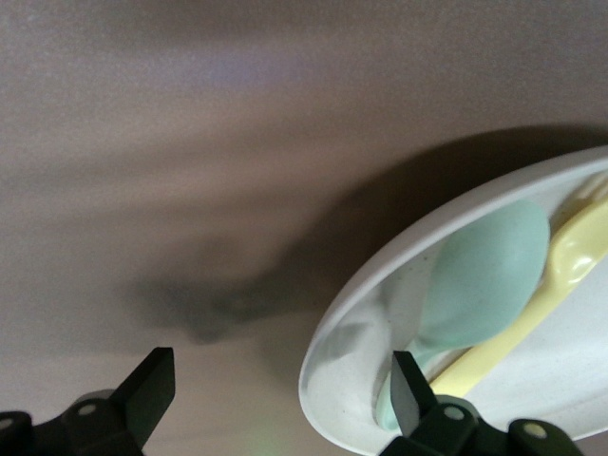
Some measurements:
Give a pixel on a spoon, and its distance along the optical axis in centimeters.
column 484, row 275, 11.7 cm
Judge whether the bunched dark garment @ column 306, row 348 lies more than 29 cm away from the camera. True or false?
not found
